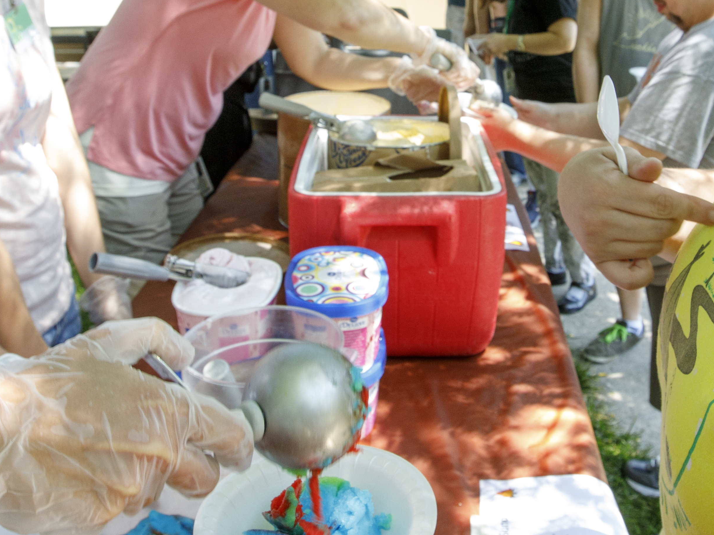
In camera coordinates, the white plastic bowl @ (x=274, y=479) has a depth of 65 centimetres.
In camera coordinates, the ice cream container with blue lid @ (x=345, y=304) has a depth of 85 centimetres.
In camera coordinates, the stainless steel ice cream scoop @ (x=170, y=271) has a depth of 100 centimetres.
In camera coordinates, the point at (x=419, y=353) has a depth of 104 centimetres.
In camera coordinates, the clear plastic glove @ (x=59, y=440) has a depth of 56 centimetres.
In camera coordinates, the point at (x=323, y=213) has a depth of 100 centimetres.
